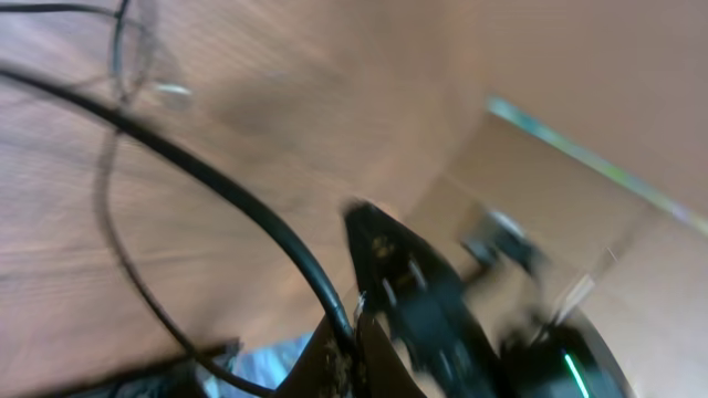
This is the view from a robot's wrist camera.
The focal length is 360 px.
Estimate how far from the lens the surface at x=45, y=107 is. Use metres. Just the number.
0.244
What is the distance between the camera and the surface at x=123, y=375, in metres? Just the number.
0.482
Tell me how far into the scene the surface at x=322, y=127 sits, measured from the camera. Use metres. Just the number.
0.484
